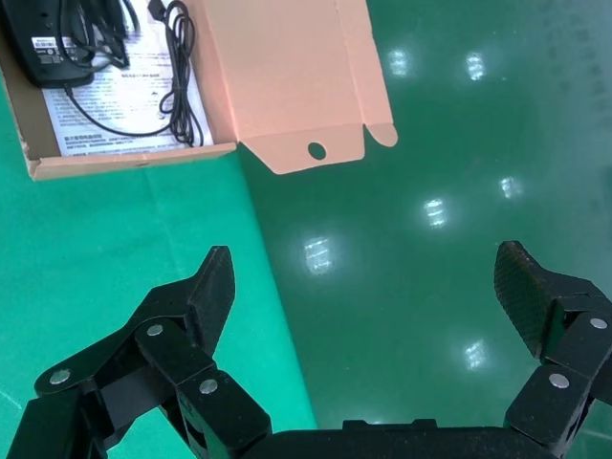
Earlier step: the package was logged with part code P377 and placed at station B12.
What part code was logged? P377
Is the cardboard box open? Yes, it's open.
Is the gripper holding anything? No, there is nothing between its fingers.
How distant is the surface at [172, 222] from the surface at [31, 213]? approximately 121 mm
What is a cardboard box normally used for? It is used for storing, packing or shipping items.
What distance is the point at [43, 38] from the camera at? approximately 387 mm
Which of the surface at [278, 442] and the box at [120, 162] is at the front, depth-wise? the surface at [278, 442]
